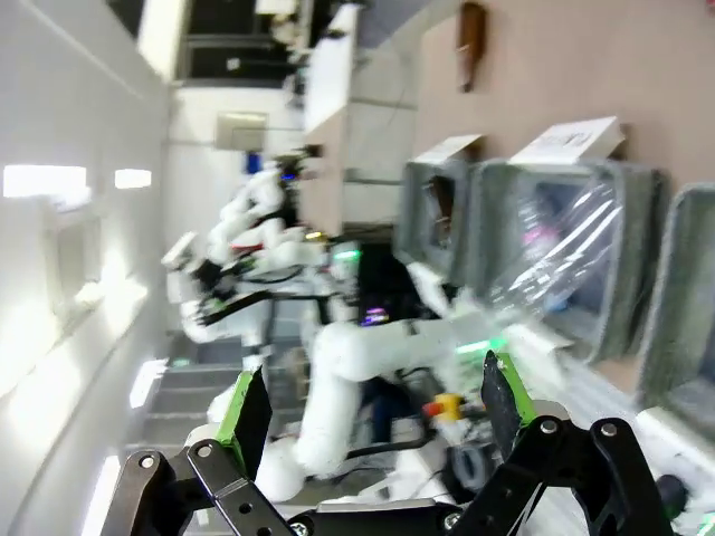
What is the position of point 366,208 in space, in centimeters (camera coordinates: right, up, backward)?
(6.1, 45.5, -273.5)

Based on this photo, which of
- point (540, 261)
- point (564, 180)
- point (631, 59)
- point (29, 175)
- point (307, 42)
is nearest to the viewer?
point (631, 59)

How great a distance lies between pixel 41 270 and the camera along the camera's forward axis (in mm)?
1912

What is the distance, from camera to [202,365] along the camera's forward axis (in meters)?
4.656

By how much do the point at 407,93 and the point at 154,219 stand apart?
3.471 meters

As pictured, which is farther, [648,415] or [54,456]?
[54,456]

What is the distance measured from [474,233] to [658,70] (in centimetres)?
37.1

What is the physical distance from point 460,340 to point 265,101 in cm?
493.4

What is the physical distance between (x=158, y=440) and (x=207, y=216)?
2.943 m

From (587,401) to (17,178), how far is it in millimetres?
2561

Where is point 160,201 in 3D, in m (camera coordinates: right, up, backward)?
(-2.526, 0.943, -4.729)

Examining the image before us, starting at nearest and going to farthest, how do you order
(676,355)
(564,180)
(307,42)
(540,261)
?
(676,355) < (564,180) < (540,261) < (307,42)

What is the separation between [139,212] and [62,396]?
2.412 m

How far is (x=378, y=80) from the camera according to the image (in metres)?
2.578

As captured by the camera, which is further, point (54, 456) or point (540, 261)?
point (54, 456)

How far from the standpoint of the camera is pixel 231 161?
5008 mm

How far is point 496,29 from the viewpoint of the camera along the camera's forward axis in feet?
2.110

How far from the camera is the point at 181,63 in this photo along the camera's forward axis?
4640 mm

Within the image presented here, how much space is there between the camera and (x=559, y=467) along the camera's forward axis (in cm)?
8.9

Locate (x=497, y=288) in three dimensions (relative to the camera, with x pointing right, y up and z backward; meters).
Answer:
(0.229, -0.022, -0.641)

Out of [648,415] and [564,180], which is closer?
[648,415]

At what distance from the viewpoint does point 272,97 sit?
4.959 m

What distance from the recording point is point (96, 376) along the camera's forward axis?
2677 millimetres
